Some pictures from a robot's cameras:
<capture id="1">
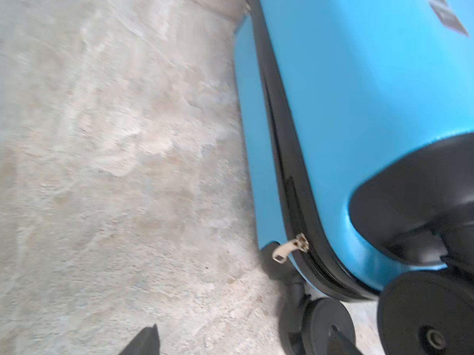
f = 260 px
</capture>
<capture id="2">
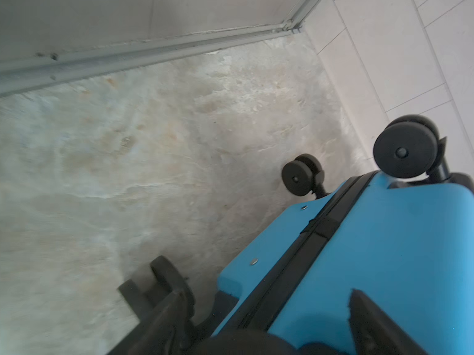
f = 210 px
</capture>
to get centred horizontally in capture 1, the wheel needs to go left.
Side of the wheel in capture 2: right.
